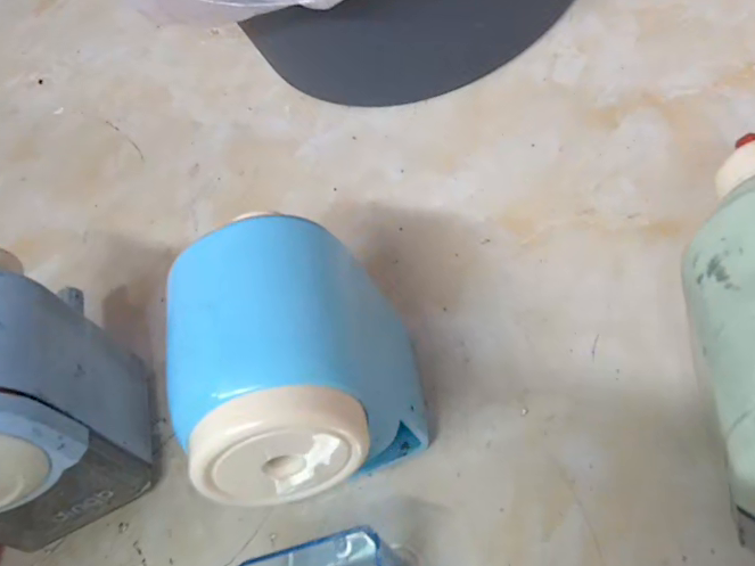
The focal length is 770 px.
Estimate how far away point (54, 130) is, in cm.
43.5
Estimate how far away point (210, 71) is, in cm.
42.1
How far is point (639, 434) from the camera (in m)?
0.25
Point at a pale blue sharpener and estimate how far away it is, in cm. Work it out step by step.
Position in the image: (292, 366)
Edges: (238, 220), (325, 488)
Apparent size = sqrt((325 - 238)^2 + (488 - 220)^2) = 282 px
True size: about 7.9 cm
Depth = focal length * true size / apparent size = 770 * 7.9 / 282 = 21.6 cm
